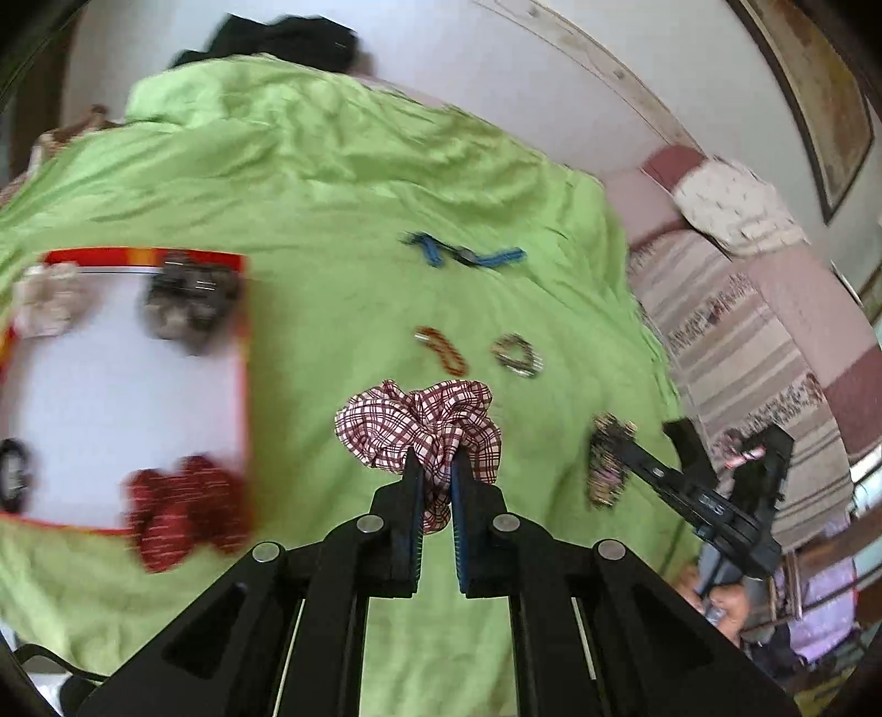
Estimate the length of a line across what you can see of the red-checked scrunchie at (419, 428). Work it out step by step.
Real size ≈ 5.2 cm
Opposite edges: (389, 472), (482, 383)
Size in pixels = √((482 − 389)² + (472 − 383)²) = 129 px
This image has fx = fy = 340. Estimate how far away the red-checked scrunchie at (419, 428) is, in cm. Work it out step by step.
Depth = focal length × real size / size in pixels = 340 × 5.2 / 129 = 13.7 cm
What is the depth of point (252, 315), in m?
0.29
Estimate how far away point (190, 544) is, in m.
0.12
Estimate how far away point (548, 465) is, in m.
0.35
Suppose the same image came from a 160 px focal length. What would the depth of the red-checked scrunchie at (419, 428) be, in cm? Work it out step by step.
Depth = focal length × real size / size in pixels = 160 × 5.2 / 129 = 6.4 cm
